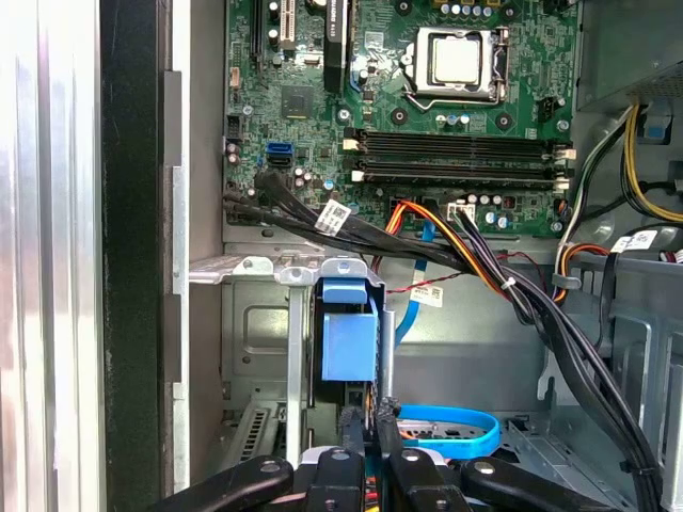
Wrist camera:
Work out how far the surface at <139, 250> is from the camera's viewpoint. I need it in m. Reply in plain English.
The surface at <139, 250> lies at roughly 0.140 m from the camera.
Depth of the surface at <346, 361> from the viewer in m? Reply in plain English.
In camera coordinates, the surface at <346, 361> has a depth of 0.164 m.
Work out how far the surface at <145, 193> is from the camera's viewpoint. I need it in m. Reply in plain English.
The camera is separated from the surface at <145, 193> by 0.139 m.
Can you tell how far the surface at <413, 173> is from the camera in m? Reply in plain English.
The distance between the lens and the surface at <413, 173> is 0.284 m.
